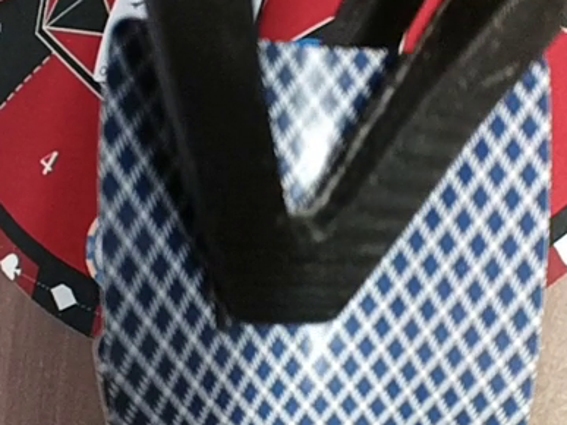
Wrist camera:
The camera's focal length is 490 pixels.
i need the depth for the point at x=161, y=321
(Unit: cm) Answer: 5.9 cm from the camera.
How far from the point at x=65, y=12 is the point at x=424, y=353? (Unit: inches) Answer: Roughly 10.7 in in a straight line.
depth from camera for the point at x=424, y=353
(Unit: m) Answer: It's about 0.060 m away.
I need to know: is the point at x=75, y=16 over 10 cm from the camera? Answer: Yes.
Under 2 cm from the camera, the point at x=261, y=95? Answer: No.
